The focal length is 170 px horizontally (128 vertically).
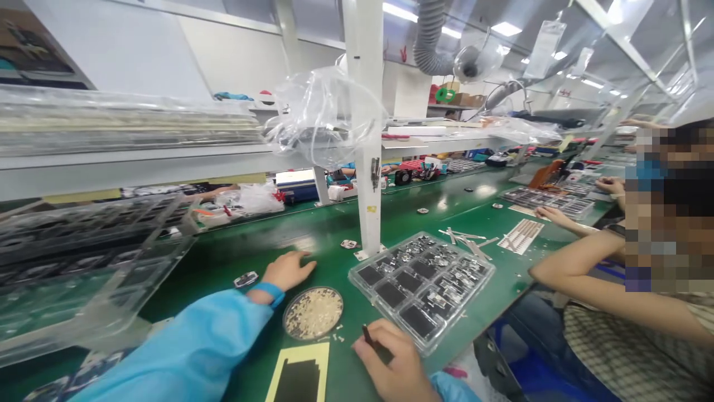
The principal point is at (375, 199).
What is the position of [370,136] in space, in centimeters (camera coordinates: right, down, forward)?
(-0.9, -14.7, 30.6)

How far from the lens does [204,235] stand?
698 millimetres

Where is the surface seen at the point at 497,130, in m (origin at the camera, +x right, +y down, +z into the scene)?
(0.377, -0.283, 0.536)

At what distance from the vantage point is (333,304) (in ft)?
1.231

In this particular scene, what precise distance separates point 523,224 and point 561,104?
1852 mm

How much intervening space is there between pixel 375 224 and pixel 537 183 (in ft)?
3.550

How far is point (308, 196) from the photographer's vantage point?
2.820 ft

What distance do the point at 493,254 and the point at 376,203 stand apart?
43.3 centimetres

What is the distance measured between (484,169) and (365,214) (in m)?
1.521

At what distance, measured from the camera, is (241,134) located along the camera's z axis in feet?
0.794

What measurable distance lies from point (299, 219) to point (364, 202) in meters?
0.543

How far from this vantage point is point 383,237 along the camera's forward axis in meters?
0.643

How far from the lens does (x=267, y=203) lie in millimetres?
742

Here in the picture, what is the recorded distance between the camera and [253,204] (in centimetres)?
72.6

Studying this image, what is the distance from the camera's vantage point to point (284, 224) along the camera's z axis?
77.3 cm

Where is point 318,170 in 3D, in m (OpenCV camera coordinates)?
(-0.238, -0.164, 0.733)

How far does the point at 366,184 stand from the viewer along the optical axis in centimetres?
36.2
